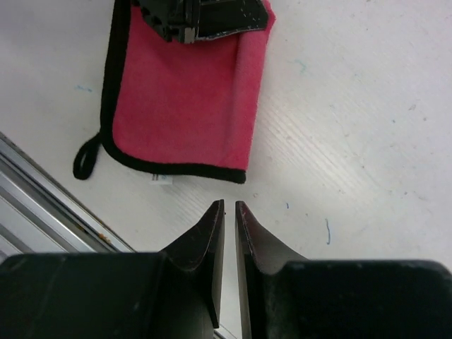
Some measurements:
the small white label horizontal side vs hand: Left.
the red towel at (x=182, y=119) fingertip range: 11.8 centimeters.
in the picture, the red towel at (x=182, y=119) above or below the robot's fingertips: Above.
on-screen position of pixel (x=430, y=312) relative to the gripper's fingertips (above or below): Below.
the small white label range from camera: 25.4 centimeters.
